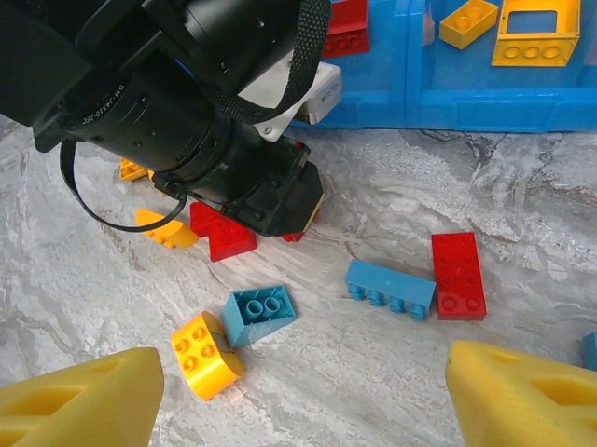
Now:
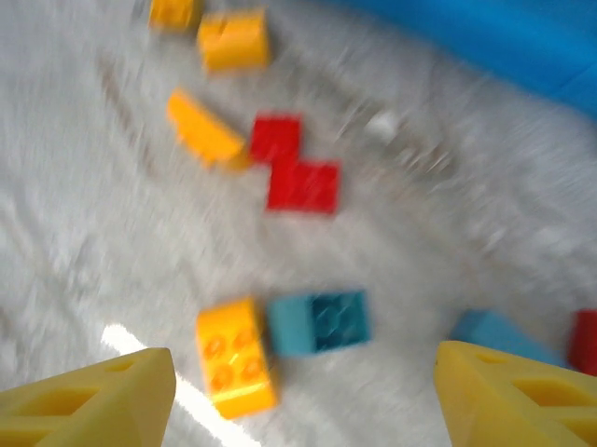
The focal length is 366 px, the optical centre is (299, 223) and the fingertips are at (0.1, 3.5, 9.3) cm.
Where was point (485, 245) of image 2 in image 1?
[357, 228]
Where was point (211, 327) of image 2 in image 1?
[178, 336]
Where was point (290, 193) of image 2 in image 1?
[222, 242]
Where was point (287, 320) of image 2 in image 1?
[230, 317]
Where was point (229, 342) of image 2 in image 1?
[190, 340]
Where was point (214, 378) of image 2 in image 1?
[184, 365]
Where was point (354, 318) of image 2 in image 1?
[277, 304]
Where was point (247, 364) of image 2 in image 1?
[203, 349]
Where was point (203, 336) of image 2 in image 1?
[175, 343]
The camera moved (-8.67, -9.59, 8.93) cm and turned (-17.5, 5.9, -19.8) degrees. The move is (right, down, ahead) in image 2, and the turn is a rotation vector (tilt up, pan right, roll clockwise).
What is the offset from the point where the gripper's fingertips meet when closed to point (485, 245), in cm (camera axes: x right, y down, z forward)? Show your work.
Same point in image 1: (357, 228)
Lens distortion: small
Without the rotation = (357, 228) rotated by (17.5, -5.9, 19.8) degrees = (335, 130)
Shift in x = 335 - 485 = -150 px
Pixels from centre = 335 - 299 = 36 px
Depth = (focal length * move right - pixels from centre * move ahead) / shift = (366 * (-8.67) - 36 * 8.93) / (-150) = (-3173.22 - 321.48) / (-150) = -3494.7 / (-150) = 23.3 cm
Right of the camera = (x - centre x) * depth / focal length = (485 - 299) * 23.3 / 366 = 11.8 cm
Down from the camera = (y - centre y) * depth / focal length = (245 - 223) * 23.3 / 366 = 1.4 cm
From the fingertips = (right, down, depth) - fingertips = (11.8, 1.4, 23.3) - (0.1, 3.5, 9.3) = (11.7, -2.1, 14.0) cm
Is that point where the fingertips would close? no
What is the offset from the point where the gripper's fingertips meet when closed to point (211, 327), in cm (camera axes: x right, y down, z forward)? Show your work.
Same point in image 1: (178, 336)
Lens distortion: small
Without the rotation = (178, 336) rotated by (17.5, -5.9, 19.8) degrees = (126, 171)
Shift in y = 171 - 327 = -156 px
Pixels from centre = 171 - 223 = -52 px
Depth = (focal length * move down - pixels from centre * move ahead) / shift = (366 * (-9.59) - (-52) * 8.93) / (-156) = (-3509.94 - (-464.36)) / (-156) = -3045.58 / (-156) = 19.5 cm
Right of the camera = (x - centre x) * depth / focal length = (211 - 299) * 19.5 / 366 = -4.7 cm
Down from the camera = (y - centre y) * depth / focal length = (327 - 223) * 19.5 / 366 = 5.5 cm
From the fingertips = (right, down, depth) - fingertips = (-4.7, 5.5, 19.5) - (0.1, 3.5, 9.3) = (-4.8, 2.0, 10.2) cm
Is that point where the fingertips would close? no
